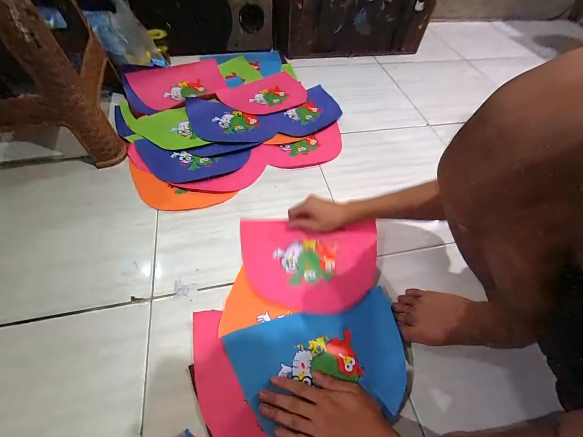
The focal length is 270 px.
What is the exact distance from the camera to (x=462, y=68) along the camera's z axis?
111.3cm

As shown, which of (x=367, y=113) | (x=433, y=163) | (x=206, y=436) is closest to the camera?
(x=206, y=436)

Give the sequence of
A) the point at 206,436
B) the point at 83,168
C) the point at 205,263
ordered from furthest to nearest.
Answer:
the point at 83,168
the point at 205,263
the point at 206,436

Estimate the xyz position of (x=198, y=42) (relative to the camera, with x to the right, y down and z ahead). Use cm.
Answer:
(-36.8, -69.8, 106.3)

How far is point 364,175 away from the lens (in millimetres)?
696

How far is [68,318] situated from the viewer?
45.5cm

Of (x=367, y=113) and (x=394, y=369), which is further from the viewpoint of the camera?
(x=367, y=113)

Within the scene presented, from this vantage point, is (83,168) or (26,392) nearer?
(26,392)

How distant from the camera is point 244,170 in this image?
0.689m

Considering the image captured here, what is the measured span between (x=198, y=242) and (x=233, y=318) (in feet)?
0.587

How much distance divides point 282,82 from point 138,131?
48.1 cm

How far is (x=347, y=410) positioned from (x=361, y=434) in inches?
1.21

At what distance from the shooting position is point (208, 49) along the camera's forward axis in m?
1.109

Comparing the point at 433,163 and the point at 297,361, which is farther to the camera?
the point at 433,163

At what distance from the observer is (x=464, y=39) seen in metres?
1.220

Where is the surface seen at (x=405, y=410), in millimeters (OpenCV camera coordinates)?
(176, 298, 414)

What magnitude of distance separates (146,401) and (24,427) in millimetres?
165

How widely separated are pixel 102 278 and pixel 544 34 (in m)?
2.022

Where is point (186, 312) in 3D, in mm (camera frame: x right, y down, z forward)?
(-188, 167, 477)

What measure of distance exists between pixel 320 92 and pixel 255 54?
14.83 inches

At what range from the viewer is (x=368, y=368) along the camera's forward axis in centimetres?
44.1

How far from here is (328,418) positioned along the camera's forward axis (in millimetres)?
383

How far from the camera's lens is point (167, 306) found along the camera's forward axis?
0.481 metres
